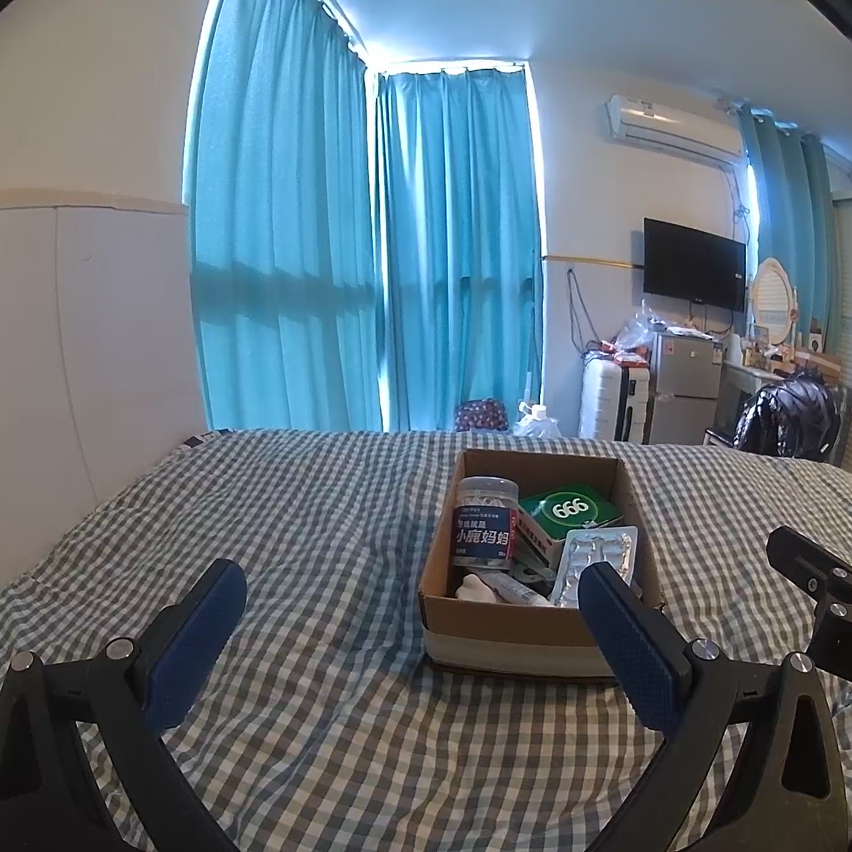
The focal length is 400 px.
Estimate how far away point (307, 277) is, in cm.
128.1
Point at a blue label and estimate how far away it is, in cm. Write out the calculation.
Location: (483, 531)
Opposite edges: (482, 559), (484, 506)
Span in pixels = √((484 − 482)² + (559 − 506)²) = 53 px
True span ≈ 5.0 cm
Depth = focal length × true span / span in pixels = 400 × 5.0 / 53 = 37.7 cm
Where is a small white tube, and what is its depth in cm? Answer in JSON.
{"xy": [516, 593], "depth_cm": 31.5}
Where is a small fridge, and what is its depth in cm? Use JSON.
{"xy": [687, 365], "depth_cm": 161.6}
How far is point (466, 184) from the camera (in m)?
1.948
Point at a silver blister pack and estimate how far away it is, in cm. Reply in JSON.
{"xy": [614, 545], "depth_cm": 30.5}
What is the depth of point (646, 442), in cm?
179.0
